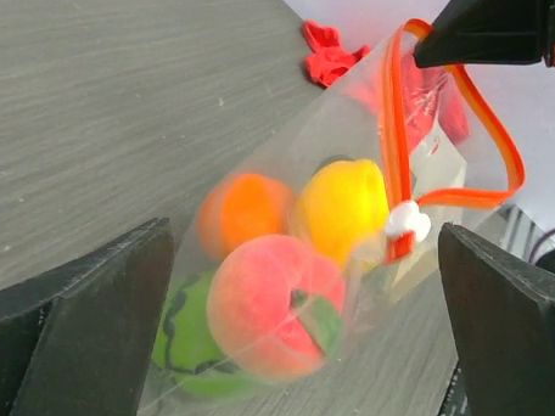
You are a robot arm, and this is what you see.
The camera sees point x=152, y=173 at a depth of 0.452 metres.
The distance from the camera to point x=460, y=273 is 0.126 metres.
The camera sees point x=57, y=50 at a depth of 0.481 metres.
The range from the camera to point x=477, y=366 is 0.114 metres.
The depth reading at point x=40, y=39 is 0.479 metres.
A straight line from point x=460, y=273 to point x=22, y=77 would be 0.443 metres long.
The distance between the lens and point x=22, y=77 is 0.441 metres.
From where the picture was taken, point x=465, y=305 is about 0.122 metres away.
